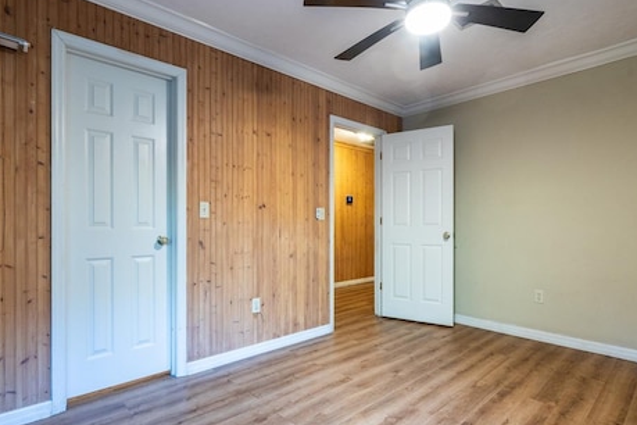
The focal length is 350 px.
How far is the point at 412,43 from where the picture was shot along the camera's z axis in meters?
2.87

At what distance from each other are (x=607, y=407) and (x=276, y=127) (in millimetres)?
3072

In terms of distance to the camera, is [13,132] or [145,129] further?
[145,129]

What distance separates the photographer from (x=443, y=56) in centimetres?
308

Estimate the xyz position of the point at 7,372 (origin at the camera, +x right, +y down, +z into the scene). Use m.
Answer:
(-1.68, 0.87, 1.80)

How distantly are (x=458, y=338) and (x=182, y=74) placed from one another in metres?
3.31

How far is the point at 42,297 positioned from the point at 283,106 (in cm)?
229

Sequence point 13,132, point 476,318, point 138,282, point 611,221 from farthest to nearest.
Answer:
point 476,318 → point 611,221 → point 138,282 → point 13,132

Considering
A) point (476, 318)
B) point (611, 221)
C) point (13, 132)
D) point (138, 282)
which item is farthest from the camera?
point (476, 318)

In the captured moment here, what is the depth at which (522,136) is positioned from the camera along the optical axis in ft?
11.5

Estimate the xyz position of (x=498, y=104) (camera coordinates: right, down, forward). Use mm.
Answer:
(1864, -1101, 3675)

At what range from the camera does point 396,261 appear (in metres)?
4.03

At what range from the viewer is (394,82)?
367 cm

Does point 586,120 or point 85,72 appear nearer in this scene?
point 85,72

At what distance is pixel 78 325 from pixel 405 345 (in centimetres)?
256

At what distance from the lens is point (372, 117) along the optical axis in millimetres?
4124

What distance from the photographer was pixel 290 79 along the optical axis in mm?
3266

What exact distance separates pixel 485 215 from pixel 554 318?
1169 mm

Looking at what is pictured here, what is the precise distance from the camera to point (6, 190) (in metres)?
1.86

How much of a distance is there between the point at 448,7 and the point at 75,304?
2707 millimetres

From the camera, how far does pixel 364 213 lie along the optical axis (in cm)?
667

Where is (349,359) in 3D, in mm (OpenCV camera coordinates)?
(250, 1212, 2785)

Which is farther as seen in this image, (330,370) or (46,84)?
(330,370)
